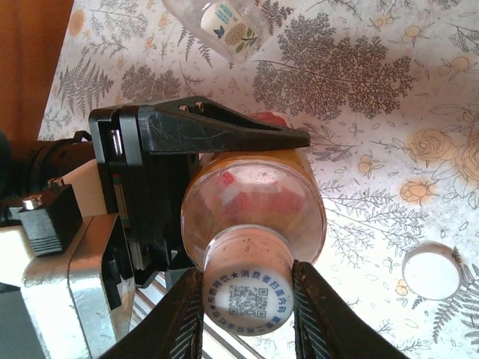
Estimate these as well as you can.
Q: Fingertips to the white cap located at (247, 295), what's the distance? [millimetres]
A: 8 millimetres.
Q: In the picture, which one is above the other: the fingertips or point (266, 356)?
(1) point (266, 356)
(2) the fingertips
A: 2
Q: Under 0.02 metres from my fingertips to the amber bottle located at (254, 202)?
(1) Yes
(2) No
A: 2
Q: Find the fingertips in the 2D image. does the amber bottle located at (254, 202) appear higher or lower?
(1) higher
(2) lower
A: 1
